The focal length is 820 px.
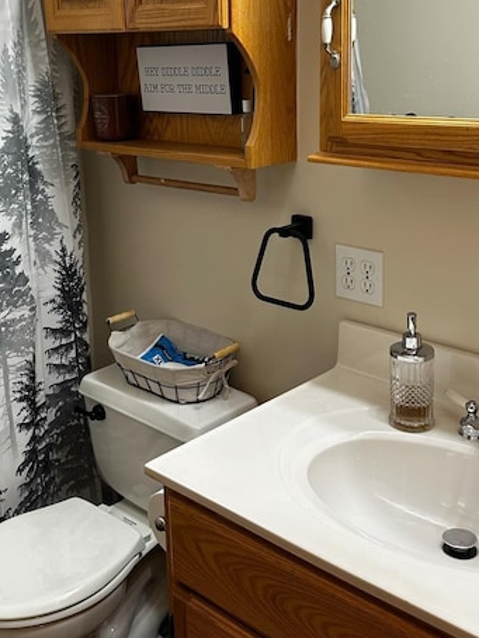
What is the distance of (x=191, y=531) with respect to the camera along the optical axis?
4.47ft

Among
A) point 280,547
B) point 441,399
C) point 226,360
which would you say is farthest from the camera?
point 226,360

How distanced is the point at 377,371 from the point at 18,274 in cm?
87

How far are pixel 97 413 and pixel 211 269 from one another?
0.45 metres

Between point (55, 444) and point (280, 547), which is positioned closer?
point (280, 547)

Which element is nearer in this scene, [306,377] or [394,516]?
[394,516]

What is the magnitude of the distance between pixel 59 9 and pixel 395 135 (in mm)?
868

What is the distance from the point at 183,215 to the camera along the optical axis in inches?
76.7

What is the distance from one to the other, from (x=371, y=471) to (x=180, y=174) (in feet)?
2.80

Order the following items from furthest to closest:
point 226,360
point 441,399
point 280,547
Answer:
point 226,360, point 441,399, point 280,547

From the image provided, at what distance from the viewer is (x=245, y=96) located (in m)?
1.65

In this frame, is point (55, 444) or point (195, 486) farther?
point (55, 444)

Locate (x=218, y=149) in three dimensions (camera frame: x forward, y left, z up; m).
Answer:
(1.72, 0.04, 0.36)

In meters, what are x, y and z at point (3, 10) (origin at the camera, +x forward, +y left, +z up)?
(1.75, 0.52, 0.68)

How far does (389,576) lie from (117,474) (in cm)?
105

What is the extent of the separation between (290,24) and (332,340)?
646 mm

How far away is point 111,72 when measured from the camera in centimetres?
196

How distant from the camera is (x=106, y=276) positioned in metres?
2.23

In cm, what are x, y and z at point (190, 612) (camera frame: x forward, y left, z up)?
(143, 8, -48)

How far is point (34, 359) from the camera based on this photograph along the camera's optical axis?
204cm

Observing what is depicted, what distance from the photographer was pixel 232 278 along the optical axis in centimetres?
189

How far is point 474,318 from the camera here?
1.49 metres

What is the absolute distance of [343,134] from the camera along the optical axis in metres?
1.36
